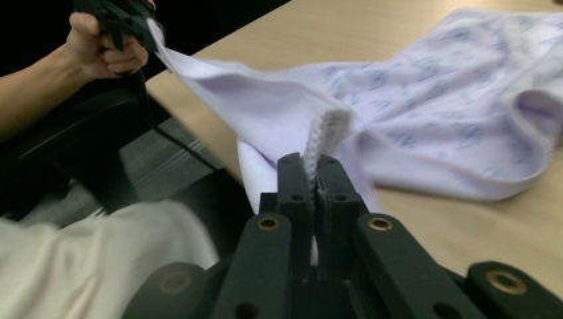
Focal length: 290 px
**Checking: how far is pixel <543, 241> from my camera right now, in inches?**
8.0 in.

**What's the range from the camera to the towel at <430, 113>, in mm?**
318 mm.

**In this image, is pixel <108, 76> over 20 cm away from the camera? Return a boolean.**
True

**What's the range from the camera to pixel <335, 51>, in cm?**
48.6 cm.

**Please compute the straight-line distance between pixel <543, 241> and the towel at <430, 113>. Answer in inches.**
6.3 in.

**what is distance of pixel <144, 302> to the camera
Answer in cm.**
5.0 cm.

